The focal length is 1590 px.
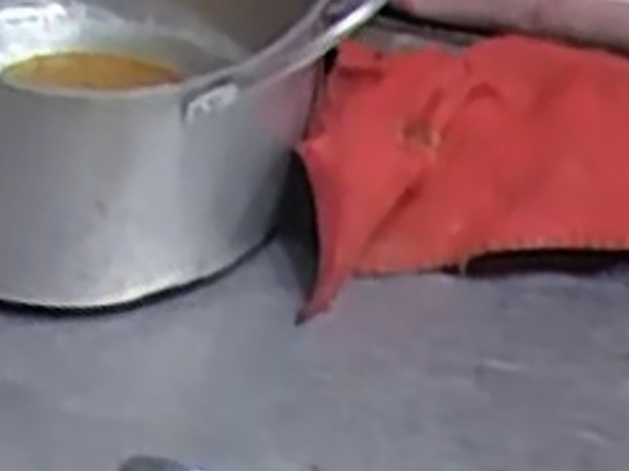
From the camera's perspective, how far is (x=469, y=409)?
0.654m

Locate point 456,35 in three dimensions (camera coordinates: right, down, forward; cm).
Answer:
(7.4, -10.5, 84.3)

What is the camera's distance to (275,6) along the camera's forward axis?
0.823m

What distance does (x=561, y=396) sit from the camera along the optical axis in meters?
0.665

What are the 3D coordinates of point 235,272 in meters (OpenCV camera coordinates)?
(-0.034, 0.016, 0.693)

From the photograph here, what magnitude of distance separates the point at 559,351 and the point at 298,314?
109mm

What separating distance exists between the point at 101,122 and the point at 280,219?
13.6 centimetres

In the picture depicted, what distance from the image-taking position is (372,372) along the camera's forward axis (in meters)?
0.659

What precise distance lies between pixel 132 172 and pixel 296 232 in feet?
0.364

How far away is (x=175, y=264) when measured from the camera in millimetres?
660

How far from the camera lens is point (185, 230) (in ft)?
2.113

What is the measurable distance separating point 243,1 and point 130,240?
22.5cm

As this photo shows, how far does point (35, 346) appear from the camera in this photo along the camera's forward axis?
2.143 ft

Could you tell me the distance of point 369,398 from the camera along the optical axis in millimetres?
649

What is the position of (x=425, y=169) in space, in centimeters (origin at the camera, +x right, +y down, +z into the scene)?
(4.6, -2.8, 68.3)

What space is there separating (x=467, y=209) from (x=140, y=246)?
0.145m

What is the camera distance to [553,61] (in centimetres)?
73.5
